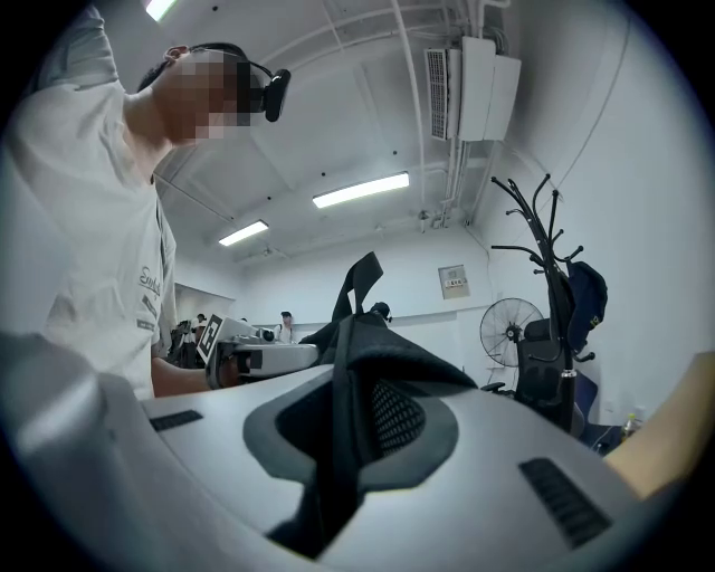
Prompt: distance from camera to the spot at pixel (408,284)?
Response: roughly 109.9 in

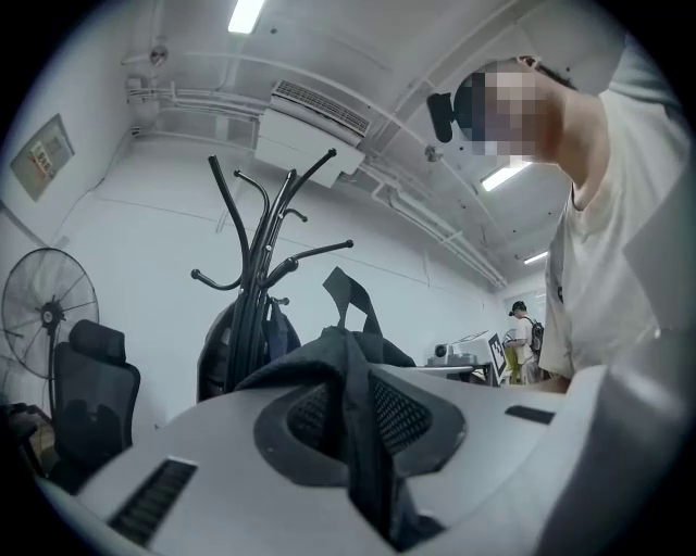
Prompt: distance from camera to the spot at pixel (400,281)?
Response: roughly 78.3 in

